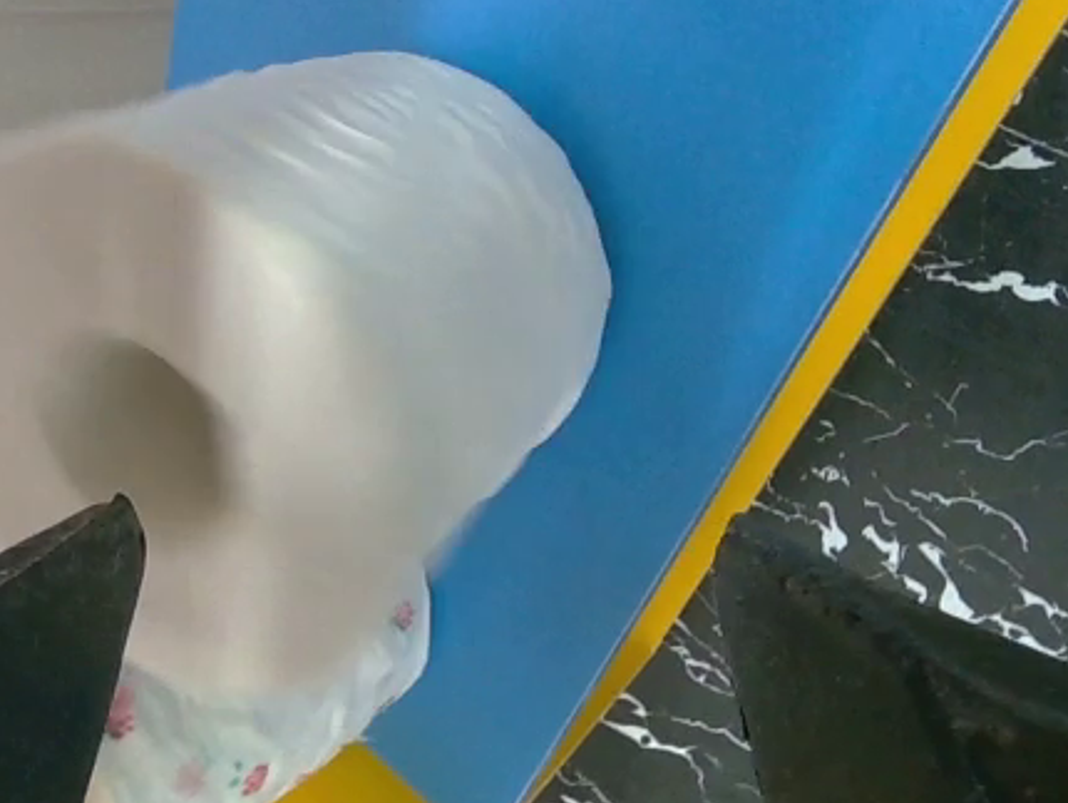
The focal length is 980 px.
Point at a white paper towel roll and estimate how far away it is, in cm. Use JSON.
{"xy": [289, 307], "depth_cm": 14.6}
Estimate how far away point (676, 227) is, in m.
0.212
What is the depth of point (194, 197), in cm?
14.6
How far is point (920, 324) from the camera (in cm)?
32.3
